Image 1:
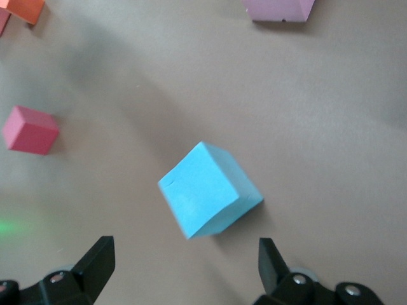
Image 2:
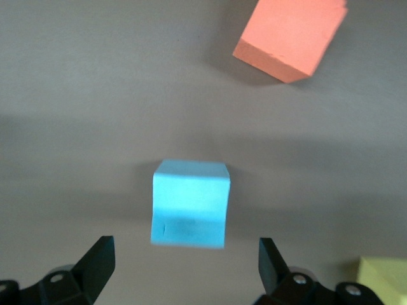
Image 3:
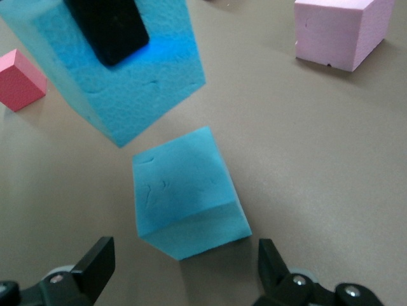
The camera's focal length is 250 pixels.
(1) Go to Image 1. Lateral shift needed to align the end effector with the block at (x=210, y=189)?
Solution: Right 0.015 m
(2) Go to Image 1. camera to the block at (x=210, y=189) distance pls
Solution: 0.207 m
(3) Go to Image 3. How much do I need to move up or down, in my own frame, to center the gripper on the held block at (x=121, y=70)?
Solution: Up 0.102 m
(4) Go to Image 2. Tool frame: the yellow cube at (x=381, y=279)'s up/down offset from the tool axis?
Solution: Down 0.077 m
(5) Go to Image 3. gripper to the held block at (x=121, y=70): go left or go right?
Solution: Left
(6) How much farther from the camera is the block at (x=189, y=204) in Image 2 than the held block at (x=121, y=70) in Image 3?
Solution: 0.094 m
